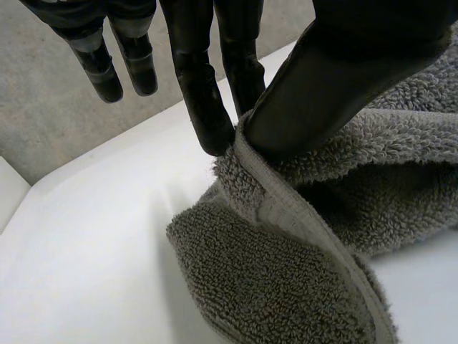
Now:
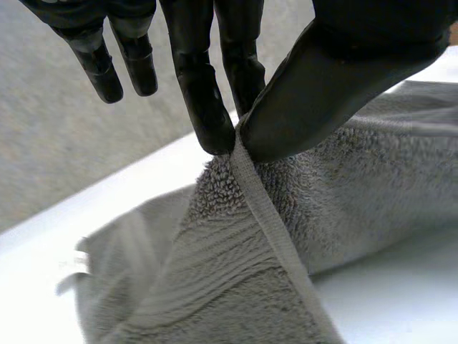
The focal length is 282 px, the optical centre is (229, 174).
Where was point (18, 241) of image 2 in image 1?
[109, 154]
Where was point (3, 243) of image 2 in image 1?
[97, 155]
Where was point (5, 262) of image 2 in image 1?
[100, 172]
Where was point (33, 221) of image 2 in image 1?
[122, 137]
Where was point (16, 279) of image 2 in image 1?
[110, 187]
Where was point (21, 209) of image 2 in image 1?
[111, 125]
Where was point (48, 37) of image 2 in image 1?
out of view
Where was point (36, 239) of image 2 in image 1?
[125, 153]
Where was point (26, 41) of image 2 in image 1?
out of view
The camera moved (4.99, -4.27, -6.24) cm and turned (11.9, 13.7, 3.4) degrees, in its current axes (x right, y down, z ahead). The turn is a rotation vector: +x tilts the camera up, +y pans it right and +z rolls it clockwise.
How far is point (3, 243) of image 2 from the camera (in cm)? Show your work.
In image 1: (97, 155)
Lens distortion: small
Without the rotation = (97, 155) rotated by (-11.9, -13.7, -3.4) degrees = (1, 227)
Parallax in y = 227 - 243 = -16 px
Pixels from centre = 227 - 174 = 53 px
Depth = (focal length × move down - pixels from centre × move ahead) / parallax = (282 × (-4.27) - 53 × (-6.24)) / (-16) = (-1204.14 - (-330.72)) / (-16) = -873.42 / (-16) = 54.6 cm
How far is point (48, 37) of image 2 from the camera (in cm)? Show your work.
In image 1: out of view, so can't triangulate
Estimated depth ≈ 57.6 cm
